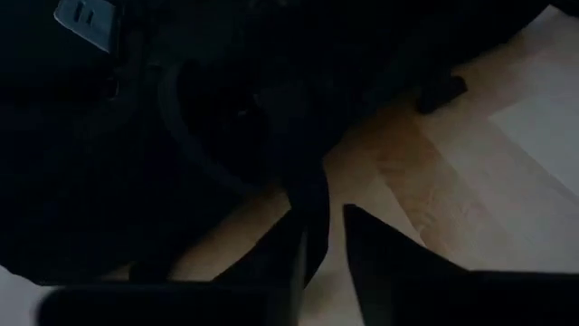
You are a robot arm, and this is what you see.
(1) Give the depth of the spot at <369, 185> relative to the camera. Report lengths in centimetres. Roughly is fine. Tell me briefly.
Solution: Around 21 centimeters.
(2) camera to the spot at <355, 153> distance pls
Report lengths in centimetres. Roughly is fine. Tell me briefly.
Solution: Its depth is about 23 centimeters.
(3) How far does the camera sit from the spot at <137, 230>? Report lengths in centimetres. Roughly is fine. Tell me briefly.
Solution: It's about 21 centimeters away.
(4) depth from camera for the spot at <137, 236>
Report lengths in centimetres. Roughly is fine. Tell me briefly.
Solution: I'd estimate 21 centimeters.
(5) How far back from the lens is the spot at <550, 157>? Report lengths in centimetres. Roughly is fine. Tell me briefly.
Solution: About 18 centimeters from the camera.
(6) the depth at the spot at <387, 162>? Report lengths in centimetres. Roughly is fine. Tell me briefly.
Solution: It's about 22 centimeters away.
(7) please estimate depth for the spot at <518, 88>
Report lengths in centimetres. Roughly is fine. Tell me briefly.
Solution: Its depth is about 22 centimeters.
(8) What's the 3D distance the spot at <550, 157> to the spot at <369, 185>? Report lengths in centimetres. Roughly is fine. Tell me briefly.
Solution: Straight line: 11 centimeters.
